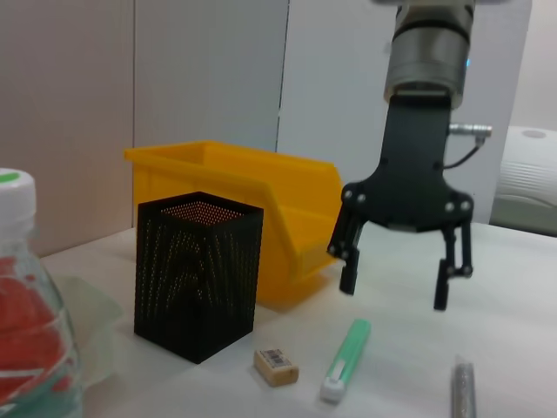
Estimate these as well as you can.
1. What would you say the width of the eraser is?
0.023 metres
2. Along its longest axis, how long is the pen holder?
0.140 metres
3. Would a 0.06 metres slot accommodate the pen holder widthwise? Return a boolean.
false
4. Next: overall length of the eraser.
0.035 metres
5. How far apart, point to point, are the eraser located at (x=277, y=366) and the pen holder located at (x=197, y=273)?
0.088 metres
